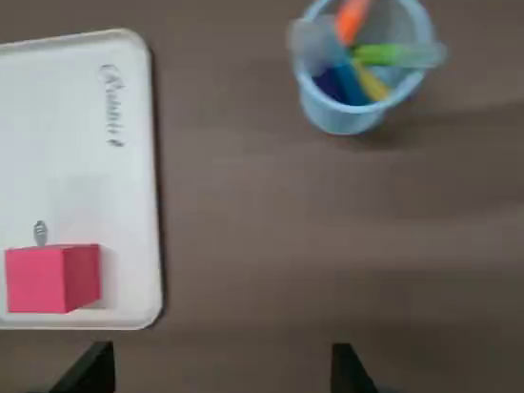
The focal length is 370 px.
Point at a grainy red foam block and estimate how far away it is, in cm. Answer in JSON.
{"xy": [50, 279], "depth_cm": 33.6}
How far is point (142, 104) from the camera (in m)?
0.377
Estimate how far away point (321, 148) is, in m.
0.353
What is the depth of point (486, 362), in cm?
34.0
